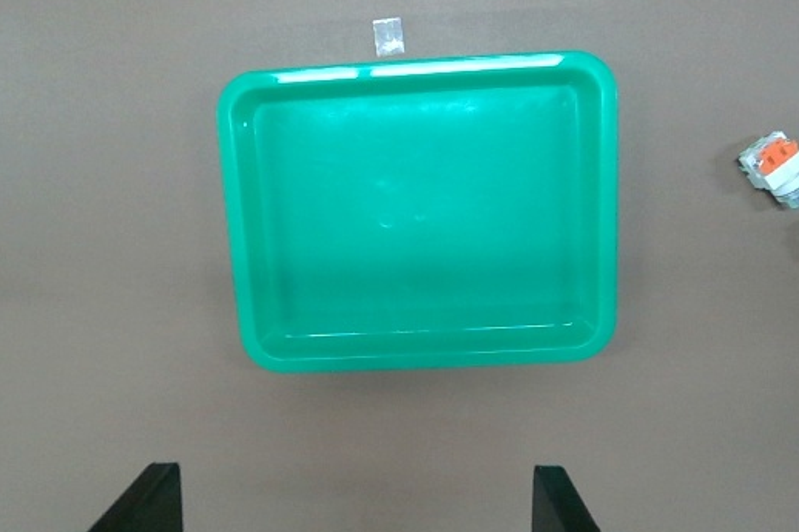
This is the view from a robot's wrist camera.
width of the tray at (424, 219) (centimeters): 32.8
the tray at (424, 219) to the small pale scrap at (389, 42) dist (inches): 6.1
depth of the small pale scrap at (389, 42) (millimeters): 510
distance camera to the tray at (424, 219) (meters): 0.537
